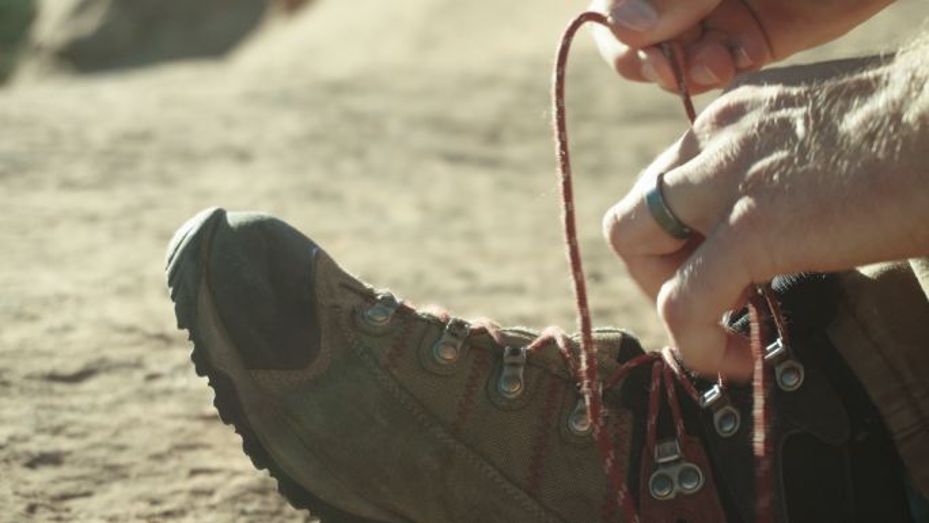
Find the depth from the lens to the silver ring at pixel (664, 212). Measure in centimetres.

about 65.8 centimetres

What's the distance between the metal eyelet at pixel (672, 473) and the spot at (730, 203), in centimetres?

about 13.1 centimetres

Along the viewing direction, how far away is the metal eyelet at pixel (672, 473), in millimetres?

about 724 millimetres

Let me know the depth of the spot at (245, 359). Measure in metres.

about 0.755 metres

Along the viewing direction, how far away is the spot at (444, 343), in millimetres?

about 757 millimetres

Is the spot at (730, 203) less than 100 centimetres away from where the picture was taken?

yes

